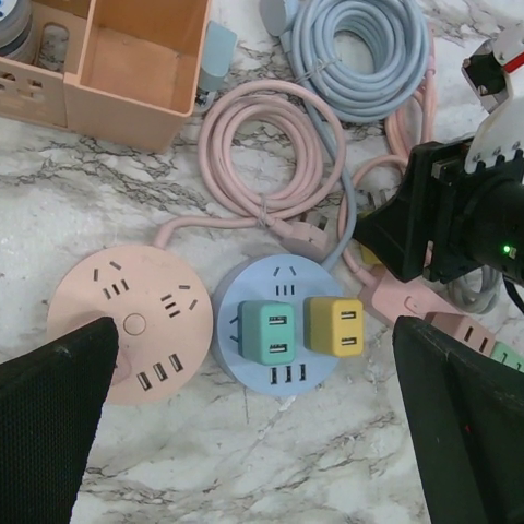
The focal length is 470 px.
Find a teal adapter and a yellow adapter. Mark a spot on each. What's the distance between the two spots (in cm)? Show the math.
Teal adapter: at (269, 331), depth: about 30.3 cm
Yellow adapter: at (333, 325), depth: about 32.3 cm
Offset across the image: about 4.3 cm
Depth offset = 32.3 - 30.3 = 2.0 cm
Distance = sqrt(offset across the image^2 + depth offset^2) = sqrt(4.3^2 + 2.0^2) = 4.7 cm
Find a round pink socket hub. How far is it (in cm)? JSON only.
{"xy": [129, 322], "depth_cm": 31.5}
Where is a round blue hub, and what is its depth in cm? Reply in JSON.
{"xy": [281, 286], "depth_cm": 35.7}
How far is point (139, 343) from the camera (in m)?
0.316
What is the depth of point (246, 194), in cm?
35.9
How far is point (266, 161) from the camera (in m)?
0.387
